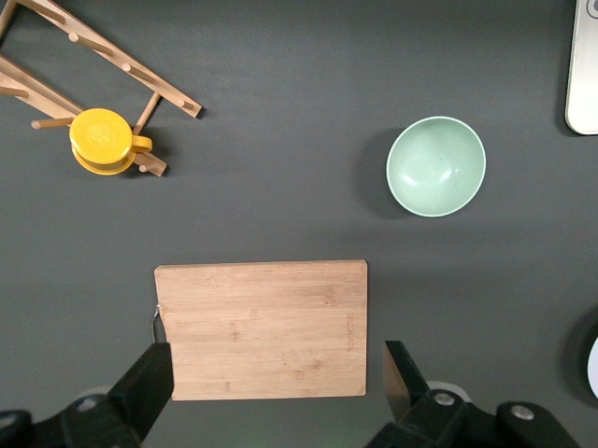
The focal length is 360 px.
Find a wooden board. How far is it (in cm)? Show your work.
Position in the image: (258, 330)
Endpoints: (166, 333), (365, 327)
Apparent span = √((365 − 166)² + (333 − 327)²) = 199 px
Physical span ≈ 32.3 cm
Distance = focal length × physical span ÷ apparent span = 360 × 32.3 ÷ 199 = 58.4 cm
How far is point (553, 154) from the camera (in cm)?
53.8
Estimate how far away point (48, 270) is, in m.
0.574
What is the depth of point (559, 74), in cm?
51.2
